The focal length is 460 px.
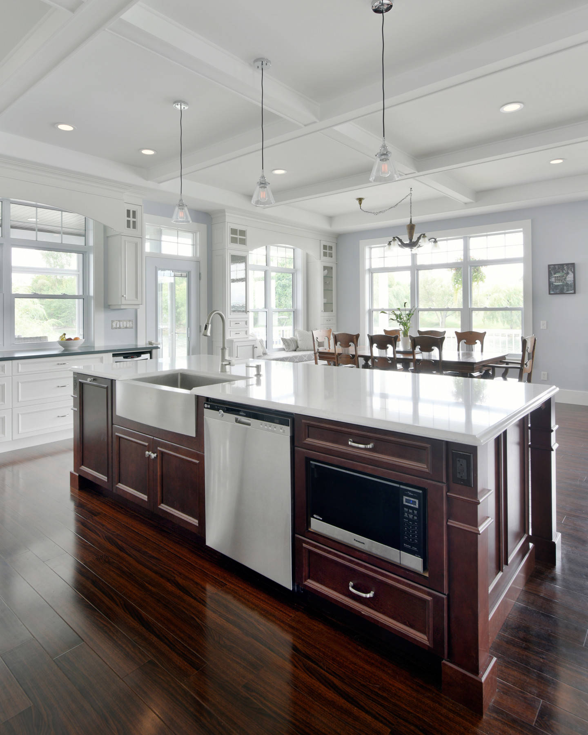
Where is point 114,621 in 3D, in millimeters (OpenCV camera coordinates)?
(-732, 1035, 1880)

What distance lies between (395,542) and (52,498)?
2.56 m

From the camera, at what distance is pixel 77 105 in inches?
148

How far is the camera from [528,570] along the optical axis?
2166mm

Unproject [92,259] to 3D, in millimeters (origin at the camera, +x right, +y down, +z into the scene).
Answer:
(-2395, -1276, 5465)

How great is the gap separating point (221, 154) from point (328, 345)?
3448 mm

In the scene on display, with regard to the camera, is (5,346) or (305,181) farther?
(305,181)

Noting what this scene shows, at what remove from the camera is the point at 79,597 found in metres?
2.04

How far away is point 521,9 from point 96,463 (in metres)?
3.80

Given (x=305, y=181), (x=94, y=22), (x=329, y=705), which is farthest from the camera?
(x=305, y=181)

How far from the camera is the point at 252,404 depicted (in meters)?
2.04

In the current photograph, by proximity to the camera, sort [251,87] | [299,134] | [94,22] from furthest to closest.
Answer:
1. [299,134]
2. [251,87]
3. [94,22]

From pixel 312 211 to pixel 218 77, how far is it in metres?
4.83

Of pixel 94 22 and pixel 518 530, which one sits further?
pixel 94 22

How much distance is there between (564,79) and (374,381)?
285cm

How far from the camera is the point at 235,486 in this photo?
7.04ft

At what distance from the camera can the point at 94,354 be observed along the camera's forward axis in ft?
16.3

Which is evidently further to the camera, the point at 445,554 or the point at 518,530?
the point at 518,530

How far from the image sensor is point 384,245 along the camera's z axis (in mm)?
8266

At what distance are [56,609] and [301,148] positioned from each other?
442cm

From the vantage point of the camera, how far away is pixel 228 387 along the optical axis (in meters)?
2.35

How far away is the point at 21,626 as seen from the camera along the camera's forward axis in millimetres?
1847

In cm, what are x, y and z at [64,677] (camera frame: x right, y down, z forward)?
(-78, 106, 157)
